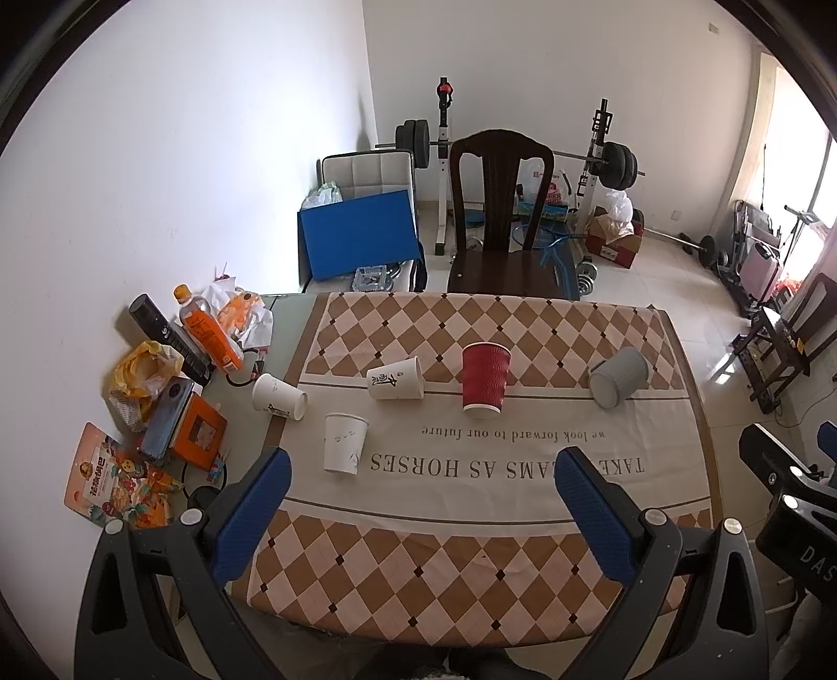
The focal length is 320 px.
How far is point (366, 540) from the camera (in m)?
0.425
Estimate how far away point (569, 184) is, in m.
1.927
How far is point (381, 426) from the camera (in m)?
0.542
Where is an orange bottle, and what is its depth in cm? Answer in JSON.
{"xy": [196, 315], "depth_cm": 48.2}
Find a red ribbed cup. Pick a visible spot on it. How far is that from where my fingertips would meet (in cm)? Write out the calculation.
Where the fingertips would meet: at (420, 438), depth ≈ 13.1 cm
Red ribbed cup: at (484, 360), depth ≈ 52.0 cm
Forward = object depth - fingertip depth = 52.0 - 13.1 = 38.9 cm
Right of the fingertips ≈ 10.4 cm
Down from the fingertips ≈ -2.6 cm
Straight-line distance = sqrt(forward^2 + right^2 + down^2) = sqrt(38.9^2 + 10.4^2 + (-2.6)^2) = 40.4 cm
